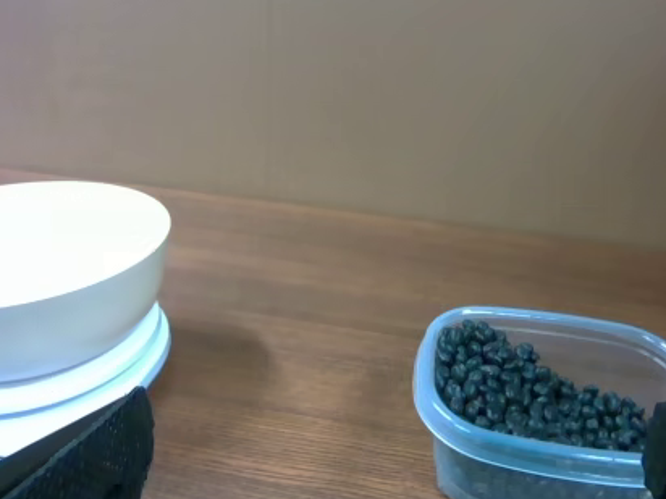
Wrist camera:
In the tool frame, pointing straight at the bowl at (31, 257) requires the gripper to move down.
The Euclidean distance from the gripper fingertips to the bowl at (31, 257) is 38.6 cm.
